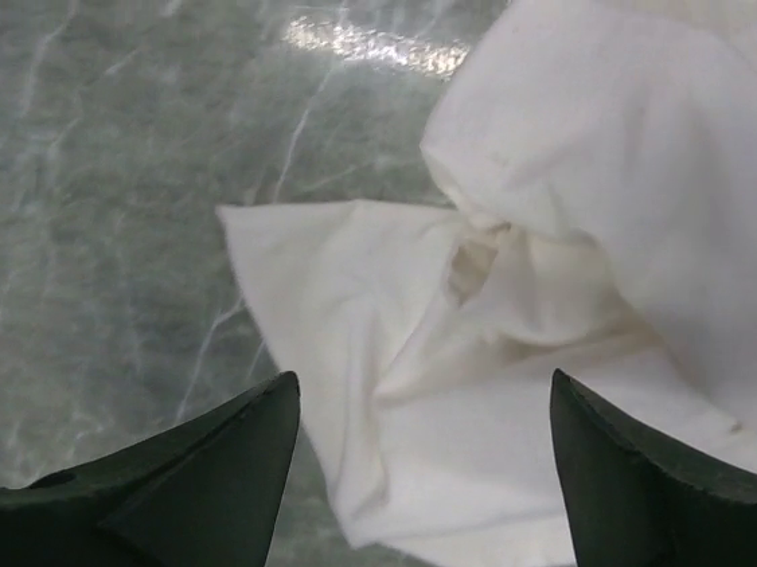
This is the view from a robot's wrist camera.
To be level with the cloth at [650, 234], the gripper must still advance 4.7 cm.
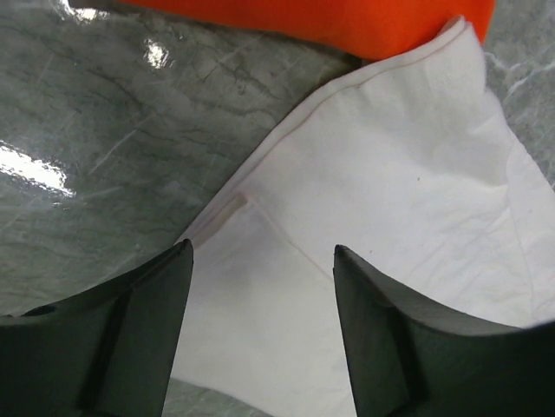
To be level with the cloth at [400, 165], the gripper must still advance 10.1 cm.
